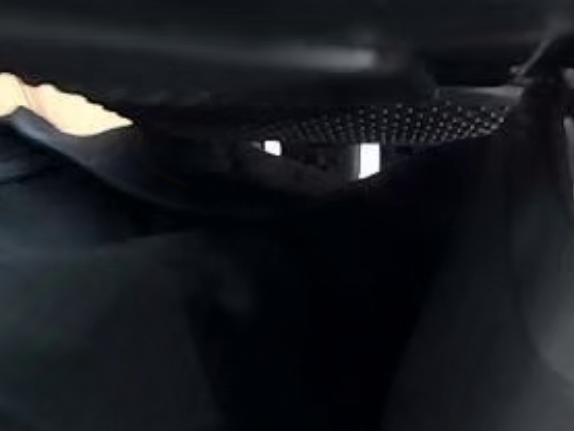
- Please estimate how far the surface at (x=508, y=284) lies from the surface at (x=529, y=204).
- 0.3 inches
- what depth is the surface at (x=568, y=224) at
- 2.2 inches
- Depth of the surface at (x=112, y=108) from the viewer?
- 3.6 inches
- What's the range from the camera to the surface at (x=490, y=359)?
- 2.5 inches
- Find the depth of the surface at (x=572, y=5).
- 2.1 inches
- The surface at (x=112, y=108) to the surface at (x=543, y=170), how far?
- 2.3 inches
